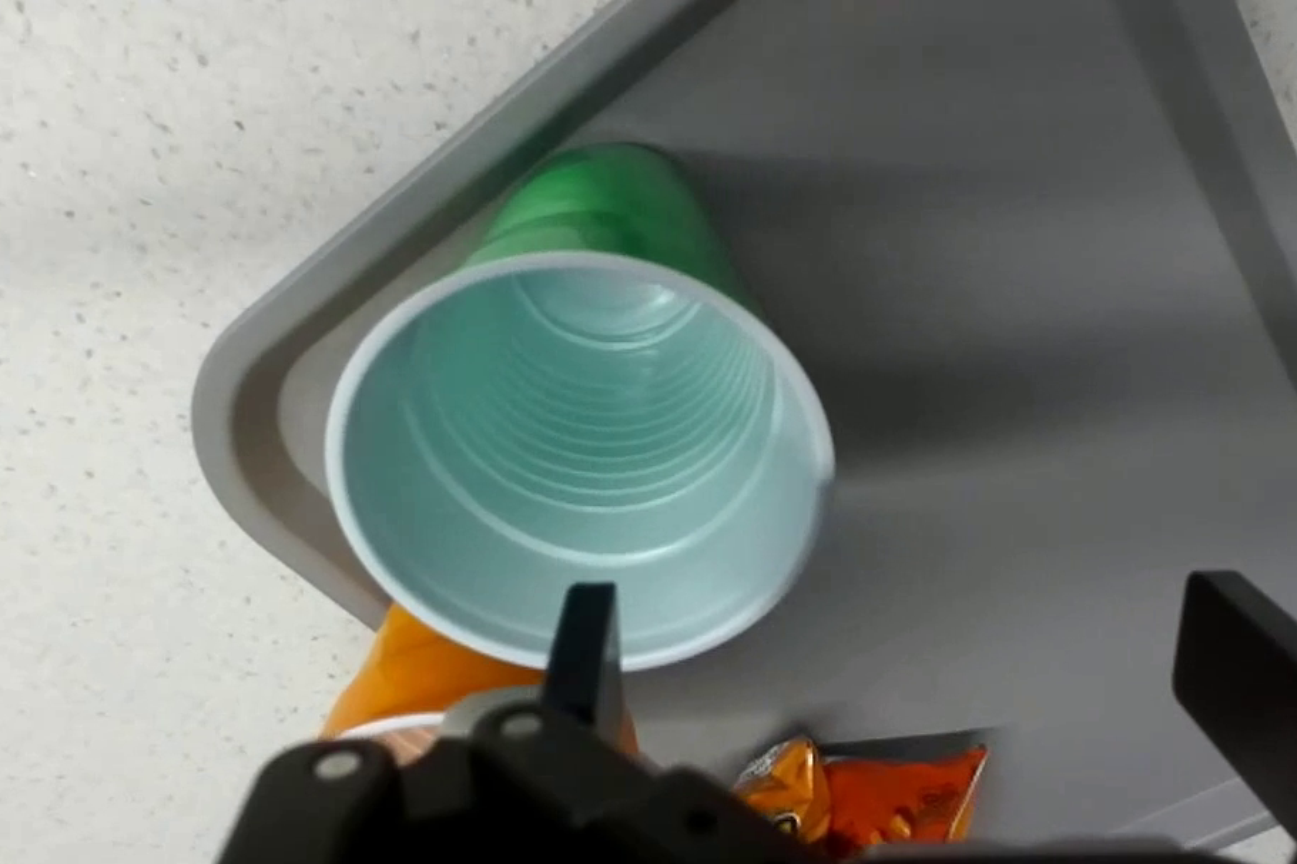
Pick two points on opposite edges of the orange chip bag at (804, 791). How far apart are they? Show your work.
Actual size ≈ 3.3 cm
Opposite edges: (760, 757), (829, 811)
Size in pixels = √((829 − 760)² + (811 − 757)²) = 88 px
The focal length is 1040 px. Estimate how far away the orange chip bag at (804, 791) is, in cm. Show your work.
Distance = focal length × actual size / size in pixels = 1040 × 3.3 / 88 = 39.0 cm
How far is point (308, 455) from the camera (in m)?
0.33
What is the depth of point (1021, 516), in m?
0.35
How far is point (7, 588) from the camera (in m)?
0.35
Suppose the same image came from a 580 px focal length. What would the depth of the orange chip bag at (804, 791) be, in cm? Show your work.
Distance = focal length × actual size / size in pixels = 580 × 3.3 / 88 = 21.8 cm
